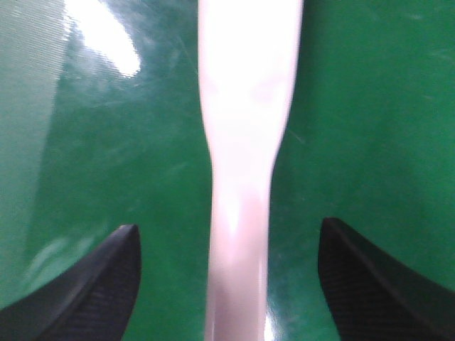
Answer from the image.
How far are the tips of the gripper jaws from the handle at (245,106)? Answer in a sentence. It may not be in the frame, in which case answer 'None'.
The handle at (245,106) lies roughly 0.057m from the fingertips.
